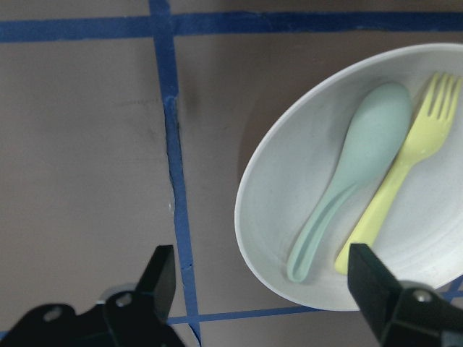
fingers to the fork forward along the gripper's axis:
48 mm
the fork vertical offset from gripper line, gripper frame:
up 51 mm
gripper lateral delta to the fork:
right 96 mm
